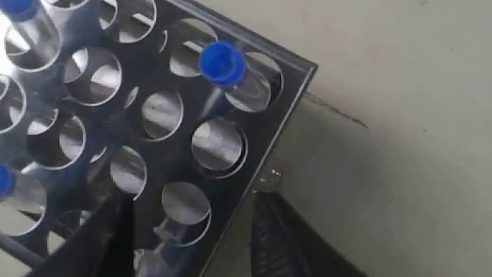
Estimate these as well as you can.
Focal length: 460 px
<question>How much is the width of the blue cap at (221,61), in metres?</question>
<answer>0.014</answer>
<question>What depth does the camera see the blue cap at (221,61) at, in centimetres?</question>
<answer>13.2</answer>
